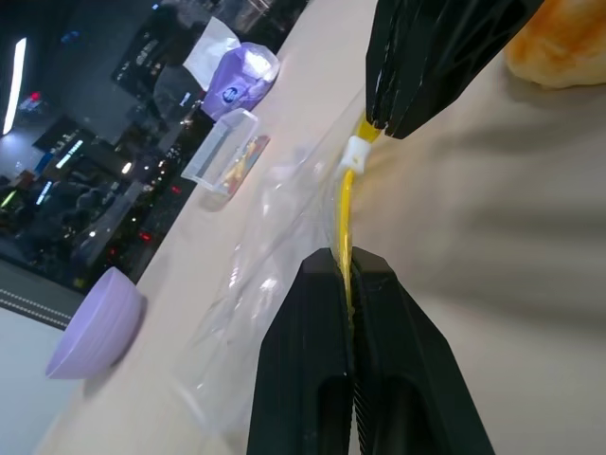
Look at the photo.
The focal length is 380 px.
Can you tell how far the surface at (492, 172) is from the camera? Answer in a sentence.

It's 14.6 cm away.

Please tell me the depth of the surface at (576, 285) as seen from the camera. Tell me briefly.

About 10.1 cm from the camera.

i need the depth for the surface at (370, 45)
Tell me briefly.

Approximately 9.8 cm.

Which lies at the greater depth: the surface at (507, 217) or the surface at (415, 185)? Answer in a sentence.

The more distant is the surface at (415, 185).

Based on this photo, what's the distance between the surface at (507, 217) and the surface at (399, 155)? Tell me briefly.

Around 8.2 cm.

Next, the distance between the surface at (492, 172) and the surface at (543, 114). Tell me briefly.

Best guess: 2.9 cm.

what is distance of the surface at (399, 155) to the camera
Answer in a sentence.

Its depth is about 20.0 cm.

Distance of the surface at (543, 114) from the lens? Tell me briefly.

About 14.4 cm.

